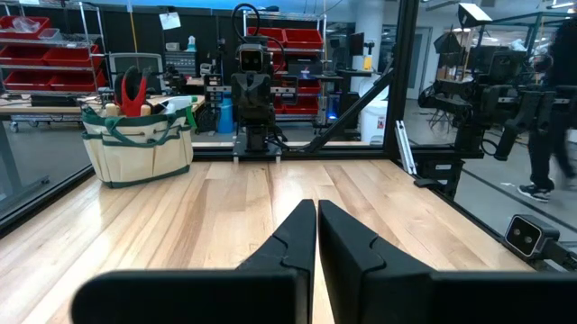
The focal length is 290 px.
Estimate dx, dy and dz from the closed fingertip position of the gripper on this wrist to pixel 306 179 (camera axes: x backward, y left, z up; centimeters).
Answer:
(-53.7, -2.3, -1.4)

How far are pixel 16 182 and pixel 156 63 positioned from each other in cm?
154.5

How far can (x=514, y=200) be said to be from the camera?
8.370 feet

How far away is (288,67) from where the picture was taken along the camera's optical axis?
4386 mm

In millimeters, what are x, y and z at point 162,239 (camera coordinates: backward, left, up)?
(-417, 184, -108)

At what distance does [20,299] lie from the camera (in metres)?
0.31

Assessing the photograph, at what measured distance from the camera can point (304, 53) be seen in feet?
14.31

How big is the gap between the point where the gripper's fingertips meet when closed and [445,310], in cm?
7.4

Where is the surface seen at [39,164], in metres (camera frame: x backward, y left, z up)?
(-3.018, 2.634, 0.003)

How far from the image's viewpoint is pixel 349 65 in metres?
4.18

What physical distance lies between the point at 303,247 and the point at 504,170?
13.027 ft

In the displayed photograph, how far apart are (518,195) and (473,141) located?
96.59 inches

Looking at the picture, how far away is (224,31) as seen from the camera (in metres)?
4.44

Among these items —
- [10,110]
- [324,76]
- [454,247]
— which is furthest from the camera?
[324,76]

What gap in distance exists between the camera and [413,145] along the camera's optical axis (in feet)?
2.75

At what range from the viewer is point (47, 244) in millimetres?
399

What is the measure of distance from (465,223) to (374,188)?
18.1cm

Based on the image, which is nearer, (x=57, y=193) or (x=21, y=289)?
(x=21, y=289)

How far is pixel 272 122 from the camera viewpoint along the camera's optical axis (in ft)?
2.44

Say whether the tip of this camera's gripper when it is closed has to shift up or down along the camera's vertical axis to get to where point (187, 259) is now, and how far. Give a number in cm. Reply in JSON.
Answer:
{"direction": "down", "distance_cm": 10.5}

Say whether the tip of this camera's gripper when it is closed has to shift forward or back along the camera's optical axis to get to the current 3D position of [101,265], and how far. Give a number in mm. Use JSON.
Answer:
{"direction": "forward", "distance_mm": 250}

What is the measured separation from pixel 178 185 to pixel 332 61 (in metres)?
4.26

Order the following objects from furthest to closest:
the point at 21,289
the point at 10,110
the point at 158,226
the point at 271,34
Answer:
the point at 271,34, the point at 10,110, the point at 158,226, the point at 21,289

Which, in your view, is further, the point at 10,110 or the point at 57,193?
the point at 10,110

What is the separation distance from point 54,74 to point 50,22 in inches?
29.13

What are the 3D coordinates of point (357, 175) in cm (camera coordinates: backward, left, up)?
(-67.8, -15.4, -2.7)

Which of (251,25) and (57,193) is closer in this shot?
(57,193)
